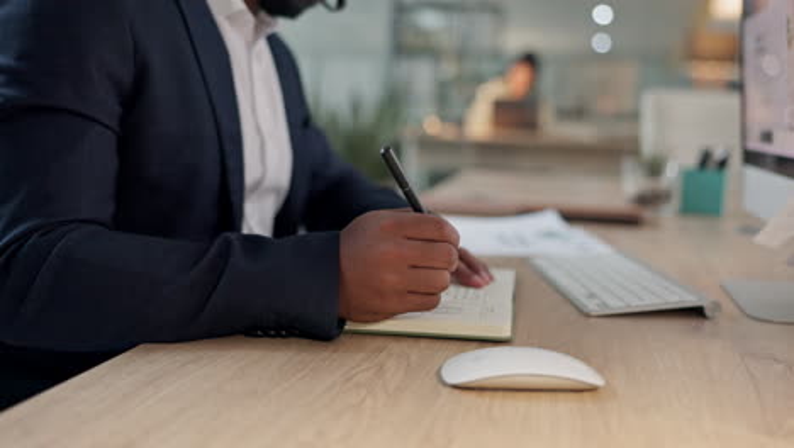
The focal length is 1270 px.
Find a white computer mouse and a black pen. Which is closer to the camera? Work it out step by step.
White computer mouse: pixel (520, 370), depth ≈ 87.9 cm
Black pen: pixel (401, 179), depth ≈ 103.6 cm
Depths: 87.9 < 103.6
Answer: white computer mouse
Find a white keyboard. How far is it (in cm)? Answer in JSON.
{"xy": [616, 285], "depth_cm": 118.9}
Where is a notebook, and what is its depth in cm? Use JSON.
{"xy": [458, 314], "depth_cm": 103.3}
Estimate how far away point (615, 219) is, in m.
1.804
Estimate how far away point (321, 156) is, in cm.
152.6
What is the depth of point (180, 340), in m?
0.963
